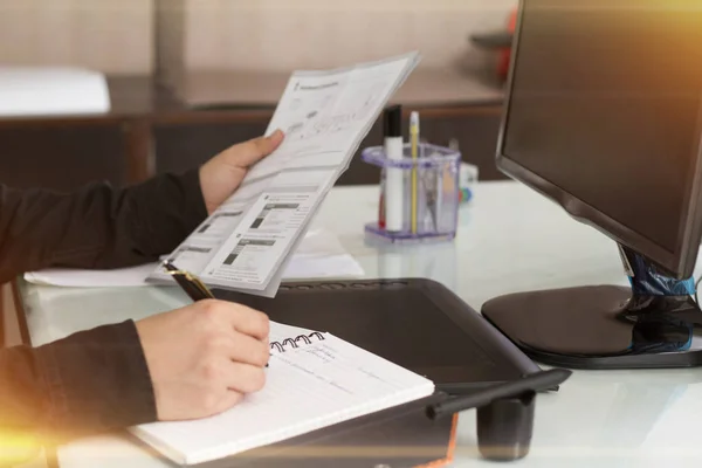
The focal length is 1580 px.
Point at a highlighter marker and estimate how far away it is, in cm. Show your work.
Pixel: (393, 172)
Opposite edges: (393, 105), (393, 231)
Size in the image = 231 - 105 = 126 px
Physical size ~ 13.1 cm
Distance = focal length * physical size / size in the image = 1580 * 13.1 / 126 = 164.3 cm
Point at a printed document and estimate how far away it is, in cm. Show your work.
Pixel: (289, 177)
Opposite edges: (210, 284), (413, 53)
Size in the image = sqrt((413 - 210)**2 + (284 - 53)**2) = 308 px
Physical size ~ 29.0 cm
Distance = focal length * physical size / size in the image = 1580 * 29.0 / 308 = 148.8 cm
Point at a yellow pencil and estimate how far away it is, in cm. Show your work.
Pixel: (414, 160)
Opposite edges: (413, 233), (414, 111)
Size in the image = sqrt((414 - 413)**2 + (233 - 111)**2) = 122 px
Physical size ~ 12.8 cm
Distance = focal length * physical size / size in the image = 1580 * 12.8 / 122 = 165.8 cm
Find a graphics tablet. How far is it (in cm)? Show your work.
Pixel: (400, 328)
Opposite edges: (213, 290), (538, 367)
Size in the image = sqrt((538 - 213)**2 + (367 - 290)**2) = 334 px
Physical size ~ 27.9 cm
Distance = focal length * physical size / size in the image = 1580 * 27.9 / 334 = 132.0 cm
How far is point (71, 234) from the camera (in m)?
1.560
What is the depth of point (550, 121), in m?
1.404
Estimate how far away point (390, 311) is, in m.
1.360
